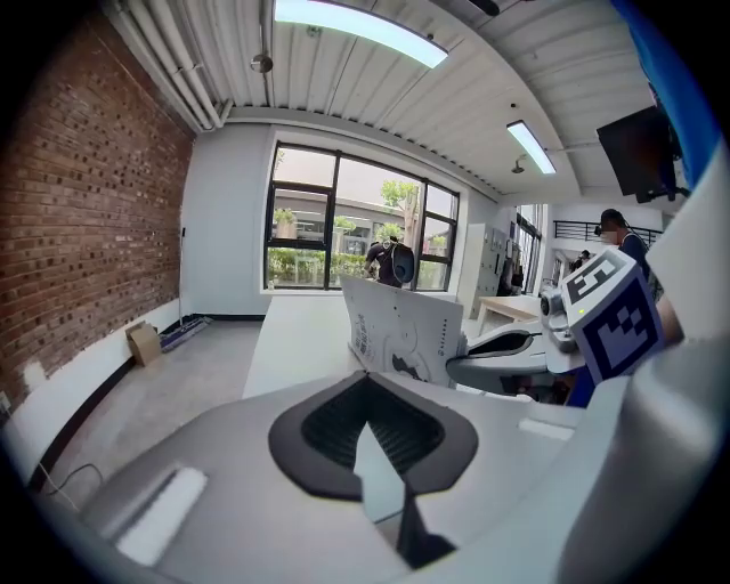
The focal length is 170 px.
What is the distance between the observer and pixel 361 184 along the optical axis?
8.391 feet

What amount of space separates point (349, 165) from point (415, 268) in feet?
7.077

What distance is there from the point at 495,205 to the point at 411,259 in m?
3.351

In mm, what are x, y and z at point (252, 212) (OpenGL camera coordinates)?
(-1425, 984, -1888)

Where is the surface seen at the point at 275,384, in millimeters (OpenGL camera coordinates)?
(-146, -159, -246)

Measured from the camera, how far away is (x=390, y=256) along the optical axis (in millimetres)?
2121

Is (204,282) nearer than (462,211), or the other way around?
(204,282)

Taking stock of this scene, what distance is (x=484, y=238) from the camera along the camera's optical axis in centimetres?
280.4

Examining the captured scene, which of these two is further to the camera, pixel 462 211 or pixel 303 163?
pixel 462 211

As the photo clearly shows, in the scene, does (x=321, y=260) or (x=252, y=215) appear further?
(x=321, y=260)

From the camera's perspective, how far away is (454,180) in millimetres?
2789

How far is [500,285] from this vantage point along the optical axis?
3.703 meters

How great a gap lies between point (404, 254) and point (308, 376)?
2023mm

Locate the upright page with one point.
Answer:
(403, 334)

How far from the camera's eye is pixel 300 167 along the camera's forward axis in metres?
2.174

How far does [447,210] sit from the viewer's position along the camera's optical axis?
10.717 feet

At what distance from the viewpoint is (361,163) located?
2477 millimetres
